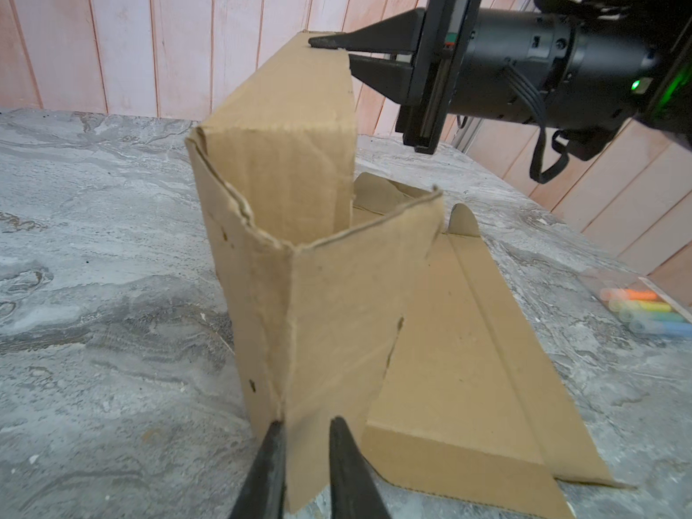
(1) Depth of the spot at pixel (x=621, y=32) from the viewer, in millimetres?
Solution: 189mm
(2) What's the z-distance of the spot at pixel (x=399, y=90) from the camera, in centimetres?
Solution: 20cm
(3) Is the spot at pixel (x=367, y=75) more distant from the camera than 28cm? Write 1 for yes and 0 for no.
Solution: 0
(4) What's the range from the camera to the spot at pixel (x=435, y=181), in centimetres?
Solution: 58cm
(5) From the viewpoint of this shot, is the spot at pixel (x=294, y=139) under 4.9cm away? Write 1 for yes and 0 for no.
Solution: 0
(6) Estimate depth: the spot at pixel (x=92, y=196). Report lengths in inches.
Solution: 10in
